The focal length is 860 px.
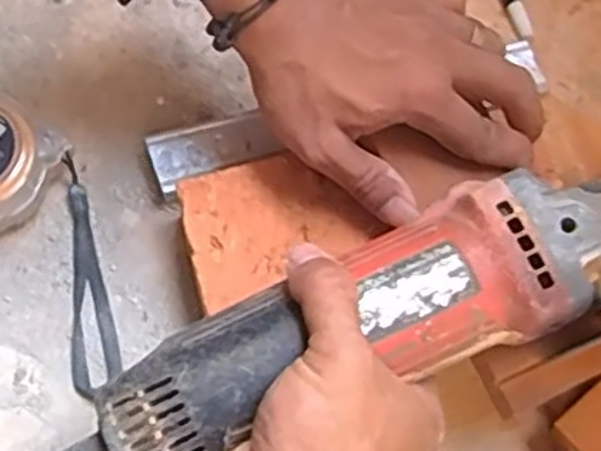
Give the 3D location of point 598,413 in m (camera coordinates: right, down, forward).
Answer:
(0.146, 0.092, 0.425)

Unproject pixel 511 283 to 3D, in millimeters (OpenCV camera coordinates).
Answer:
(82, 23, 337)

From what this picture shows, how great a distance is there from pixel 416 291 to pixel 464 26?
0.486 ft

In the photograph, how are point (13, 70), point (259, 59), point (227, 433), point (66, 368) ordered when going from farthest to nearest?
point (13, 70)
point (66, 368)
point (259, 59)
point (227, 433)

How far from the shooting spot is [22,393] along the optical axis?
438mm

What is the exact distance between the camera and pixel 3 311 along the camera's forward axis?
1.476 feet

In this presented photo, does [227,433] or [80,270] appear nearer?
[227,433]

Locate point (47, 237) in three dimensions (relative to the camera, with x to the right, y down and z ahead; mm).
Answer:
(-139, 7, 465)

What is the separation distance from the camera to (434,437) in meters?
0.338

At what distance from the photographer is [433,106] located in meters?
0.389

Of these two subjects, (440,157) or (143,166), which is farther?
(143,166)

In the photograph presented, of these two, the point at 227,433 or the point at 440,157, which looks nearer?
the point at 227,433

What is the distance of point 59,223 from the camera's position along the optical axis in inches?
18.41

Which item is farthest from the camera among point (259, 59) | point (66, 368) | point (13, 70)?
point (13, 70)

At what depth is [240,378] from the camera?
0.322 meters

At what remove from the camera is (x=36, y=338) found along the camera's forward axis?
1.468 feet

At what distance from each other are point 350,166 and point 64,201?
170 mm

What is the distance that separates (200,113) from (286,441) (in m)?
0.249

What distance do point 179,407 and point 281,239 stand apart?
12.8 cm

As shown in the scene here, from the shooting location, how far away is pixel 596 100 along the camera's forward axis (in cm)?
52.0

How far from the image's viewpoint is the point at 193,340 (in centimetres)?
33.4

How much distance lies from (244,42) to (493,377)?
0.619ft

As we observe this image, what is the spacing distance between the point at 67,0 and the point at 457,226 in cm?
29.1
